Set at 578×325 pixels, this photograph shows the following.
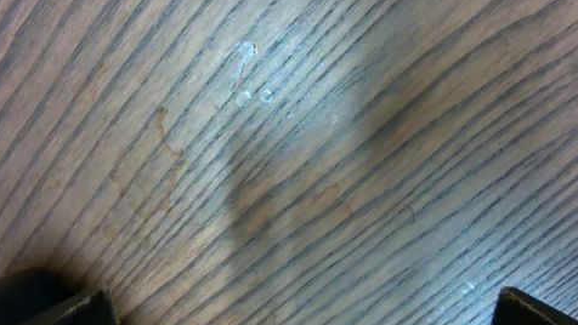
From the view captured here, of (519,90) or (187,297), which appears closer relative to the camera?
(519,90)

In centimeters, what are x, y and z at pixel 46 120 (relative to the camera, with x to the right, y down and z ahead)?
(-10.4, -1.8, 17.2)

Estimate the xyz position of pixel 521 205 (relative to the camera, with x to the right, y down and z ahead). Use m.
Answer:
(0.089, 0.017, 0.147)

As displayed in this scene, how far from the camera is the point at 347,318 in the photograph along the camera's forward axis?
0.547 ft

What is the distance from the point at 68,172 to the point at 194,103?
0.219 ft

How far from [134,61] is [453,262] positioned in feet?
0.498

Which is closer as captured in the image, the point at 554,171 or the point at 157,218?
the point at 554,171

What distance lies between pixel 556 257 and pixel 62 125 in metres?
0.209

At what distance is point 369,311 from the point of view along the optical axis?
0.165m

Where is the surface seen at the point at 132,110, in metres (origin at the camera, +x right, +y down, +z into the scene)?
(-0.064, -0.021, 0.165)

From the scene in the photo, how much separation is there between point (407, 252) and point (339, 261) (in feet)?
0.091

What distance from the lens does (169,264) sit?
0.576ft

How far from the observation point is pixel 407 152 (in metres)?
0.150

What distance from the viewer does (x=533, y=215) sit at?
147 millimetres

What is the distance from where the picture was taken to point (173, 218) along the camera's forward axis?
0.561 ft

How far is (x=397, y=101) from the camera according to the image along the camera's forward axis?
0.482 feet

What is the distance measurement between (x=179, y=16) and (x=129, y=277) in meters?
0.116

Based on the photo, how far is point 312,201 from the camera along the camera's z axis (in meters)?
0.159

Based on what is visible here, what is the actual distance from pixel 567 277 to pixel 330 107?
4.49 inches

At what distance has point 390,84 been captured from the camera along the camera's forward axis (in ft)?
0.480

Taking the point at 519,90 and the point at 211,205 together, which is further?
the point at 211,205
